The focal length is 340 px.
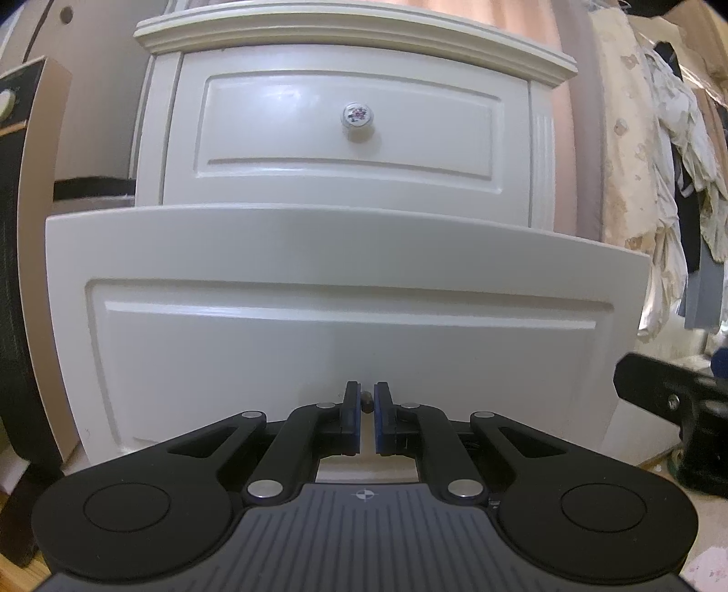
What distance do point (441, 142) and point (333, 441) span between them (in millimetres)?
313

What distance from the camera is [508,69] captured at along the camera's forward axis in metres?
0.291

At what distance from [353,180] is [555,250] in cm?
21.3

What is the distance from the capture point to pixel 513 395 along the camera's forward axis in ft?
0.572

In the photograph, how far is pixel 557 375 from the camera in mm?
175

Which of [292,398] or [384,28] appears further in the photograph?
[384,28]

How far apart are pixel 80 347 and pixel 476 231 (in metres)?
0.229

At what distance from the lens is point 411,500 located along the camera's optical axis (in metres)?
0.057

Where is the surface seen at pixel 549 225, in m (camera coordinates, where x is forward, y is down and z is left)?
(0.339, -0.094, -0.213)

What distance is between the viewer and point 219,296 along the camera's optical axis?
14.5 cm

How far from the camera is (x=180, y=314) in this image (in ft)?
0.473

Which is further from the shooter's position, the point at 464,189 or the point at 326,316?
the point at 464,189

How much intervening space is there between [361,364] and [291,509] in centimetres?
10.6

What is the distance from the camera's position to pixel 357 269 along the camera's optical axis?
0.147 meters

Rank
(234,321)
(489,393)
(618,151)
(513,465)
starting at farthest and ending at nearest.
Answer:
1. (618,151)
2. (489,393)
3. (234,321)
4. (513,465)

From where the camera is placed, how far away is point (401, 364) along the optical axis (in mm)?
161

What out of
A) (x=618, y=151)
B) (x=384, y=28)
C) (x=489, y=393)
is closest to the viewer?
(x=489, y=393)

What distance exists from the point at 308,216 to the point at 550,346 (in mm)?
145

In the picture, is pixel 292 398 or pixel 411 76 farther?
pixel 411 76

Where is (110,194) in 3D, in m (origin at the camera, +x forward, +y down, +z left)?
(0.371, -0.164, 0.368)

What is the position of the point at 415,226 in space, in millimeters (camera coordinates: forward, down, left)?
(145, -36, -23)

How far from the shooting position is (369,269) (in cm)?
14.8

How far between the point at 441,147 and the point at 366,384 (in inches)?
10.33
